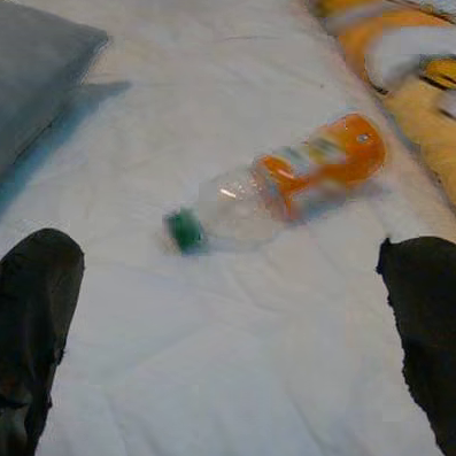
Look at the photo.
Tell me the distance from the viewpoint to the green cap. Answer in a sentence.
As far as I can tell, the green cap is 353mm from the camera.
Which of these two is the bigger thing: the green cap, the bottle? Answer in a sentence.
Size-wise, of the green cap and the bottle, the bigger one is the bottle.
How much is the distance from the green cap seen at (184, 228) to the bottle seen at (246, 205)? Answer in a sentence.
The estimated distance from the bottle seen at (246, 205) to the green cap seen at (184, 228) is 70mm.
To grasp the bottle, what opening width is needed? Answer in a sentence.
The bottle has a width of 61mm.
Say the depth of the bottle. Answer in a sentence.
The depth of the bottle is 396mm.
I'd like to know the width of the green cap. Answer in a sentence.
Measured across, the green cap comes to 23mm.
